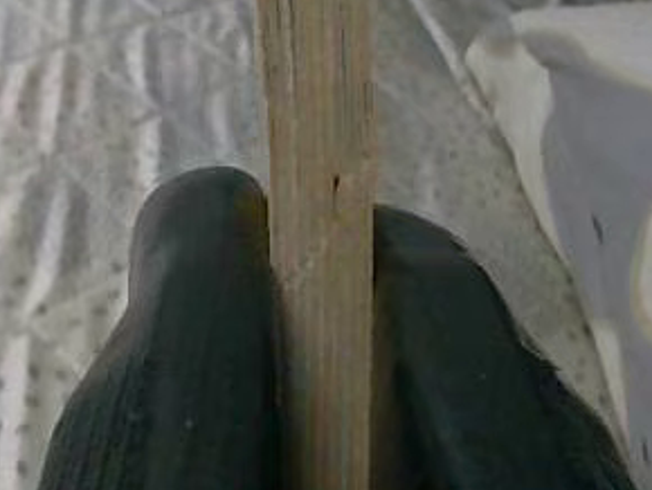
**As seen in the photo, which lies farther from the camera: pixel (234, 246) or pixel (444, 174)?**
Pixel (444, 174).

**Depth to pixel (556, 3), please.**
37.7 in.

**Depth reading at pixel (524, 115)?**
27.9 in.

